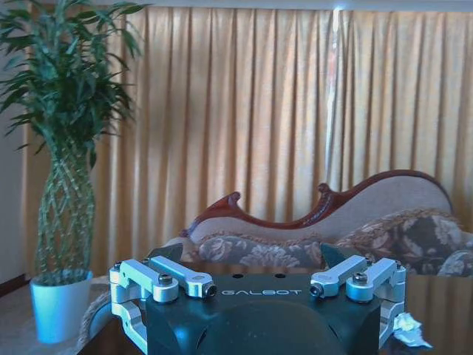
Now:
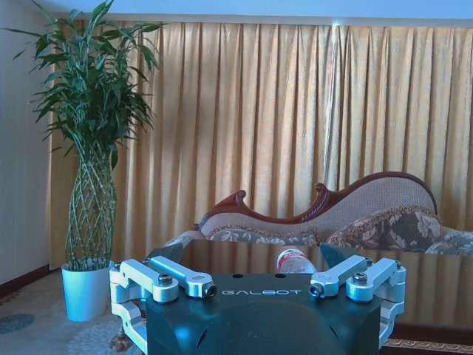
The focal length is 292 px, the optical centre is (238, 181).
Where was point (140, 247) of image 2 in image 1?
[126, 255]
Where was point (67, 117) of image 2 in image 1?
[35, 110]
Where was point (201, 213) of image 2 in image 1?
[192, 217]
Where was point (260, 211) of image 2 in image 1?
[256, 214]
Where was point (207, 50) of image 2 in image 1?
[197, 38]
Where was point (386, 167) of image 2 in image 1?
[394, 165]
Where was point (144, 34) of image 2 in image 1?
[127, 18]
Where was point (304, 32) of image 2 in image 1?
[304, 17]
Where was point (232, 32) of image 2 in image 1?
[224, 18]
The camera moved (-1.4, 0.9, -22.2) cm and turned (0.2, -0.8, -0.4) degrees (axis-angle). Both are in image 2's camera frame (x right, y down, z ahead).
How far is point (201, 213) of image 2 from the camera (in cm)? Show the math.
Same point in image 1: (192, 217)
Lens distortion: small
Without the rotation = (192, 217) rotated by (-0.2, 0.8, 0.4) degrees = (196, 218)
Disparity in x = 196 - 201 = -5 px, too small to triangulate
Depth by eye ≈ 262.0 cm
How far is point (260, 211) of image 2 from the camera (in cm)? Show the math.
Same point in image 1: (256, 214)
Lens distortion: small
Without the rotation = (256, 214) rotated by (-0.2, 0.8, 0.4) degrees = (260, 215)
Disparity in y = 215 - 211 = 4 px, too small to triangulate
Depth by eye ≈ 255.0 cm
